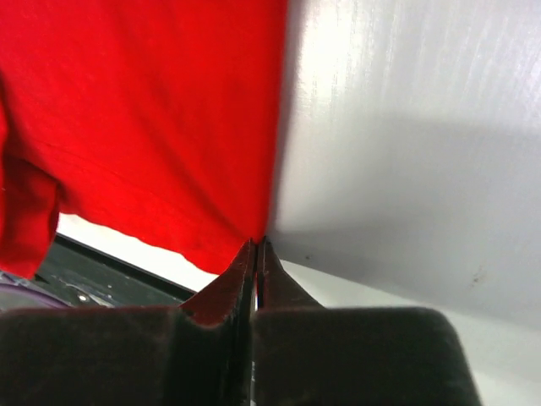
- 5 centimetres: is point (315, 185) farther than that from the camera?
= Yes.
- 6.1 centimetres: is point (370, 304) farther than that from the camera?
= Yes.
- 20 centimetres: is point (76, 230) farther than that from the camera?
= Yes.
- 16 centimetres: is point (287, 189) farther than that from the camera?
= No.
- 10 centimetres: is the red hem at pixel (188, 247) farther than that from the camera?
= Yes.
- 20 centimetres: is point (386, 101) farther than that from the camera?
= No.
